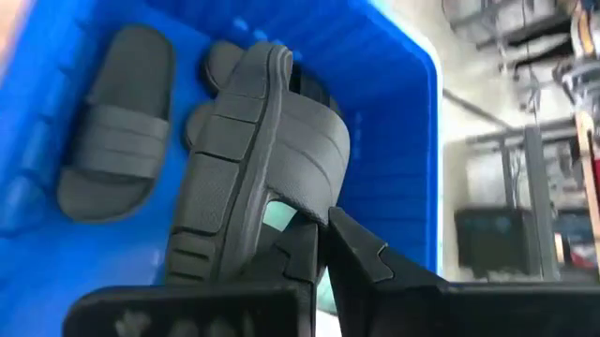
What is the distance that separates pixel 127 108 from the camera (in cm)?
32.5

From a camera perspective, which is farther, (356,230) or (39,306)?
(39,306)

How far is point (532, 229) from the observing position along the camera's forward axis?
249.8 centimetres

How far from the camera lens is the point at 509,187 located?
2.98 m

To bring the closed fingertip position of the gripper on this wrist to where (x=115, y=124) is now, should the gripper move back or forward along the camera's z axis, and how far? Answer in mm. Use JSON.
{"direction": "forward", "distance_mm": 204}

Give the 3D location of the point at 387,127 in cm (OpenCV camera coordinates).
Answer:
(14.2, -6.2, 48.7)

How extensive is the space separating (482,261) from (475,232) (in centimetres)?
25.3

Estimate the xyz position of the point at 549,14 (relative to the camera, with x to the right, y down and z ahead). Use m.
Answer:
(2.541, -1.537, 3.070)

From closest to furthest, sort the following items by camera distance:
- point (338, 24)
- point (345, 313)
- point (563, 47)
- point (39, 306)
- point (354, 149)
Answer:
point (345, 313)
point (39, 306)
point (338, 24)
point (354, 149)
point (563, 47)

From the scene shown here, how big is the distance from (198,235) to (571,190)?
3367 mm

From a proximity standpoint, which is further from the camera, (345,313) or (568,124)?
(568,124)

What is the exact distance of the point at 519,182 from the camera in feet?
9.60

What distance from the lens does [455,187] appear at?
2.95m

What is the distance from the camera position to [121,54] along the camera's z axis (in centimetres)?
33.8

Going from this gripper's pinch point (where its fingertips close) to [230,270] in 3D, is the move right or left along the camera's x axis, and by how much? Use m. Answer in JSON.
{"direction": "left", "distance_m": 0.028}

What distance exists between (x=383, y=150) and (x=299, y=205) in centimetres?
41.4

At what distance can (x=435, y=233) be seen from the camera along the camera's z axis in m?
0.39

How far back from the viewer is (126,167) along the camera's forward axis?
32.5 centimetres

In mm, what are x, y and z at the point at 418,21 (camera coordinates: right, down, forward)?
(1123, -1361, 2845)

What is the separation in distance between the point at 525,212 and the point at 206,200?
10.202ft

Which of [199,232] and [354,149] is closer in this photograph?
[199,232]

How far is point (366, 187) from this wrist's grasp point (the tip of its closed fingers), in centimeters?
39.2

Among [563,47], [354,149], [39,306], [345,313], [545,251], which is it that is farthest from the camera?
[563,47]

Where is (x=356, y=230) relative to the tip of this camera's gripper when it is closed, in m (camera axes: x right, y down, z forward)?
(0.005, -0.001, -0.025)

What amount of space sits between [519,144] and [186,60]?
3469mm

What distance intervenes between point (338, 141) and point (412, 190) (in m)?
0.35

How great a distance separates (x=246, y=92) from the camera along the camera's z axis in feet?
0.34
